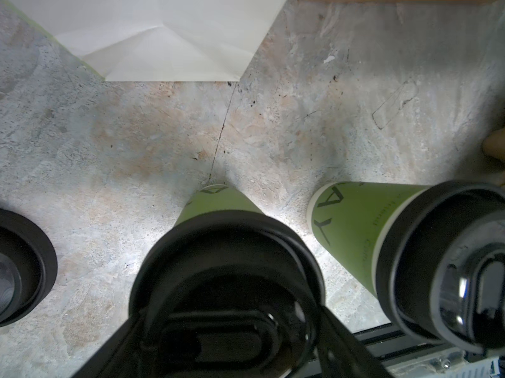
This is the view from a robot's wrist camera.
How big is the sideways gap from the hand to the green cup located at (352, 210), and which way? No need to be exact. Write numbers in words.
nine centimetres to the right
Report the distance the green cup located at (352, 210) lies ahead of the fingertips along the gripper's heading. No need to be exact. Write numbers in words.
seven centimetres
